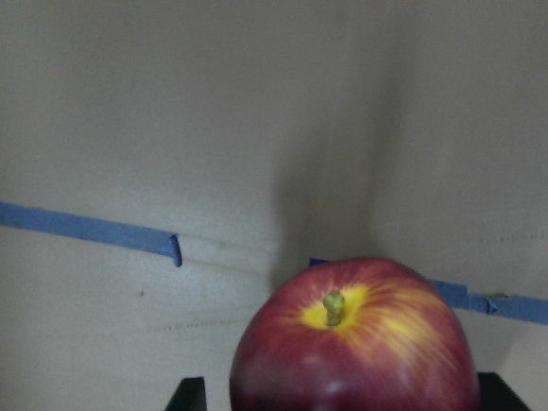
(1) distance gripper fingertips→the apple @ [353, 359]?
Solution: around 2.1 in
